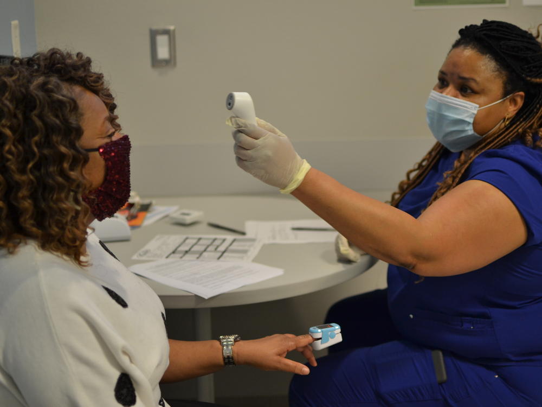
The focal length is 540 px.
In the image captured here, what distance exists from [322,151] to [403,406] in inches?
47.8

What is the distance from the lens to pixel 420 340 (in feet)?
4.13

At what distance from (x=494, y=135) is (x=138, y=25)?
1.39 m

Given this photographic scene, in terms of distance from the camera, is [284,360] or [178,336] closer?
[284,360]

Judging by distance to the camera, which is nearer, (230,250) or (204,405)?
(204,405)

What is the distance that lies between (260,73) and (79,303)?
1.54 metres

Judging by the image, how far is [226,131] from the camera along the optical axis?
219 cm

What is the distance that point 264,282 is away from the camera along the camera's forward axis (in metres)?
1.26

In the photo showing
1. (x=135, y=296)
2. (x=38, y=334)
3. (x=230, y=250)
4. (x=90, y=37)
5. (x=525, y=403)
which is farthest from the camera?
(x=90, y=37)

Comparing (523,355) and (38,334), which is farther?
(523,355)

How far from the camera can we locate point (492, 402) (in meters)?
1.13

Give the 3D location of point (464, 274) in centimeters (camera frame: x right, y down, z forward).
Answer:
(42, 15, 118)

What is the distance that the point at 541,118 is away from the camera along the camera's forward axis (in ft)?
4.08

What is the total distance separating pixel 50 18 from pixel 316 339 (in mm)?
1621

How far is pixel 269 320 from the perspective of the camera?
2193 mm

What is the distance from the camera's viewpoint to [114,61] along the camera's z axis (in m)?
2.09

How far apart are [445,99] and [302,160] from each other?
1.55 feet

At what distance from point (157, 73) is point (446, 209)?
4.59 feet

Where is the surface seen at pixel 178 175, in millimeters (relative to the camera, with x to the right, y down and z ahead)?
(-375, -113, 2199)

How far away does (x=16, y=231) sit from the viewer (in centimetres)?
80

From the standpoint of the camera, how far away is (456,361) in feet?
3.92

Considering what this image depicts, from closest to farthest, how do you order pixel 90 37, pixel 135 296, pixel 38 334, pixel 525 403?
pixel 38 334 → pixel 135 296 → pixel 525 403 → pixel 90 37

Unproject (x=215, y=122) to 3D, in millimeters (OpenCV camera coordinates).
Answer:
(-219, -322, 2168)
